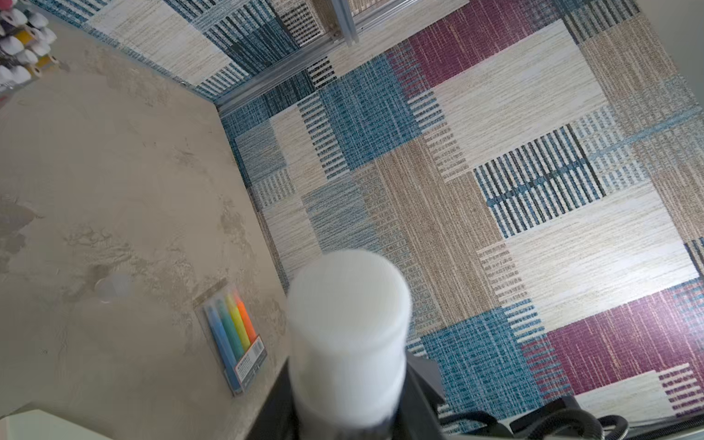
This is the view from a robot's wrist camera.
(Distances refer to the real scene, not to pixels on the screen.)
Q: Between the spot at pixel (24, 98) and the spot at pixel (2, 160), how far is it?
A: 86 millimeters
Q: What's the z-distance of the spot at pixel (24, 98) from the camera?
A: 328 millimeters
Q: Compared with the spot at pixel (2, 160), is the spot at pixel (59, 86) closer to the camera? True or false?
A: false
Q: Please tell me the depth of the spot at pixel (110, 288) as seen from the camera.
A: 345 millimeters
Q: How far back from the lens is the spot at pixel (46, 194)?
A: 318 millimeters
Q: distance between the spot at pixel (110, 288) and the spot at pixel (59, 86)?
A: 251 millimeters
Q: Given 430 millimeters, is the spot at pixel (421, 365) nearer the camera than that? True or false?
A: true
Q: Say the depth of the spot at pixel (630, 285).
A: 655 millimeters
